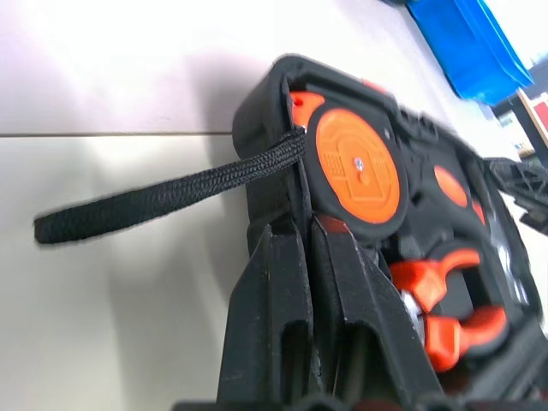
For this image, determine the depth of the point at (386,104). Give it in inches. Digits only.
6.5
Between the point at (173,83) and the point at (127,271), what's closest to the camera?
point at (127,271)
Estimate depth: the point at (192,264). Give it in inches. Digits only.
4.5
What is the depth value of the point at (439,256) in inches? Digits only.
5.6
The point at (61,130) and the point at (472,367): distance in inches? Digits only.
6.6
Which is closer to where the photo was taken from, the point at (472,367) or the point at (61,130)?
point at (61,130)
I'd like to know the distance between the point at (127,271) and the point at (192,264). Give it in inches. Digits only.
0.8
